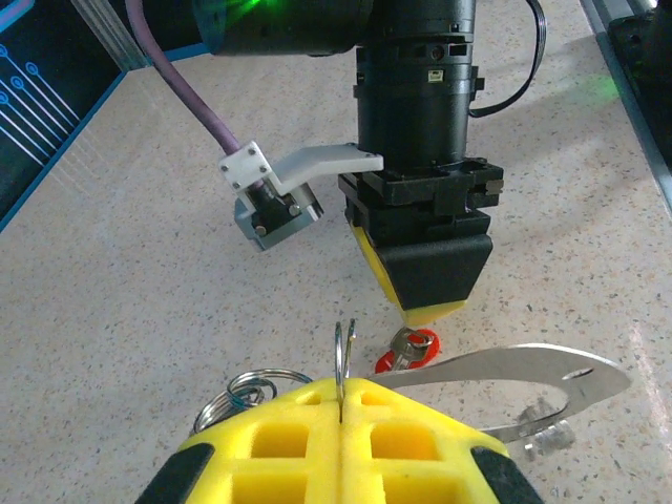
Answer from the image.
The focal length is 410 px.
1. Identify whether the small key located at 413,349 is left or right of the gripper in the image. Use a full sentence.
Relative to my fingers, the small key located at 413,349 is on my right.
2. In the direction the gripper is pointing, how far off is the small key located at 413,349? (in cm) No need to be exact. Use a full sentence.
Along where the gripper points, the separation between its tips and the small key located at 413,349 is 14 cm.
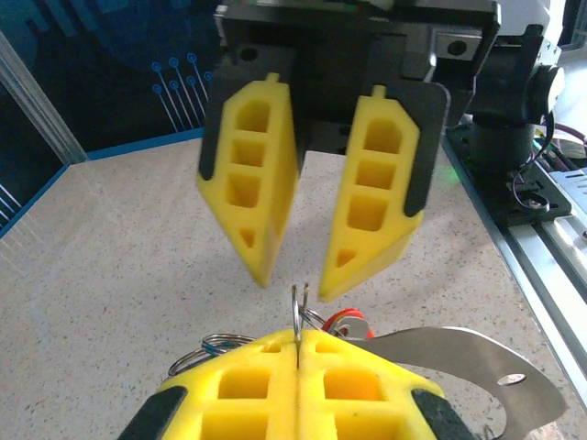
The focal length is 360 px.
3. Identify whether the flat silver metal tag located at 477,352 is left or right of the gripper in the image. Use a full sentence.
Relative to my fingers, the flat silver metal tag located at 477,352 is on my right.
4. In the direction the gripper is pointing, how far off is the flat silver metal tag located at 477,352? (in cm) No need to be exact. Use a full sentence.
Along where the gripper points, the separation between its tips and the flat silver metal tag located at 477,352 is 2 cm.
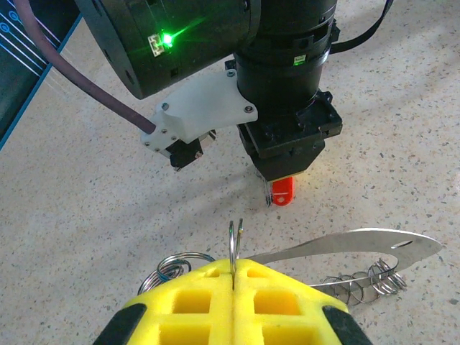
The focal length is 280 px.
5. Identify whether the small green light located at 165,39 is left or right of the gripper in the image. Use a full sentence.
Relative to my fingers, the small green light located at 165,39 is on my left.
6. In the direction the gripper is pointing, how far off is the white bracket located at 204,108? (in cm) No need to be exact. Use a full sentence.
Along where the gripper points, the separation between its tips and the white bracket located at 204,108 is 11 cm.
